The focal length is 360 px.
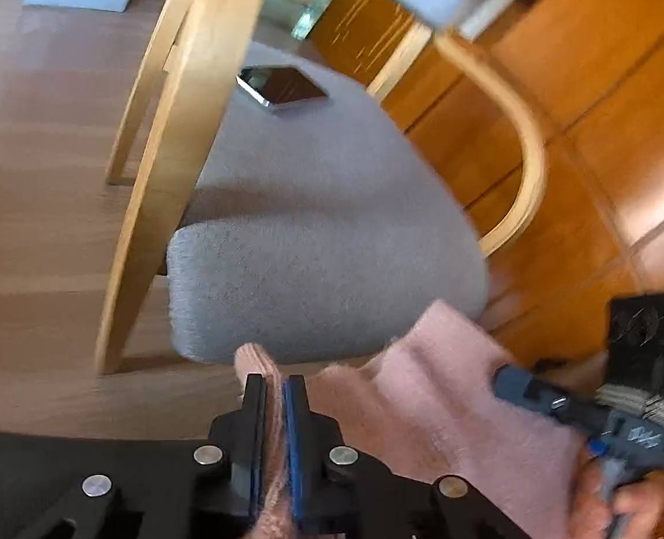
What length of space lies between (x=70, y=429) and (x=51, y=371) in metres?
0.103

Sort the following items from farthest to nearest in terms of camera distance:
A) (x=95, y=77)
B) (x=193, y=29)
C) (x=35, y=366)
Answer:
1. (x=95, y=77)
2. (x=35, y=366)
3. (x=193, y=29)

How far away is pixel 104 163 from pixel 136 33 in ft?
2.872

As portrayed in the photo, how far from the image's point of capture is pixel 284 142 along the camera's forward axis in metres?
0.340

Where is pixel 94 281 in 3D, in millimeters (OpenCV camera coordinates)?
(-443, 19, 563)

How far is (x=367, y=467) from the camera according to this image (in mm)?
74

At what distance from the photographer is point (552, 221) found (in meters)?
0.868

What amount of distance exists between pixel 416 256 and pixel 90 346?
21.04 inches

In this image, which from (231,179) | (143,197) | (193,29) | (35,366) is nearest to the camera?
(193,29)

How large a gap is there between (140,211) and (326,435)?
18.8 cm

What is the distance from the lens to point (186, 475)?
0.063 metres

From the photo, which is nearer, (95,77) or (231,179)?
(231,179)

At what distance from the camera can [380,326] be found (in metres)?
0.313

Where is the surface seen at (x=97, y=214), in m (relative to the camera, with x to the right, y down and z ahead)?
(-0.494, -0.127, 0.638)

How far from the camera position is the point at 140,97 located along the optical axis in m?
0.495

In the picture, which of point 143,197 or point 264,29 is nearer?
point 143,197

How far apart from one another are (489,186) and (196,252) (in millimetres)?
1016

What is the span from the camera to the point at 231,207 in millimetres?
254

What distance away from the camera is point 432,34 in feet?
1.903

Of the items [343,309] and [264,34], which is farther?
[264,34]

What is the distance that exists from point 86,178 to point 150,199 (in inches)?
26.29

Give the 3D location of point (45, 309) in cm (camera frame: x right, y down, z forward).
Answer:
(-49.9, 6.5, 47.4)

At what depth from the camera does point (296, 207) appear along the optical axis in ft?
0.977
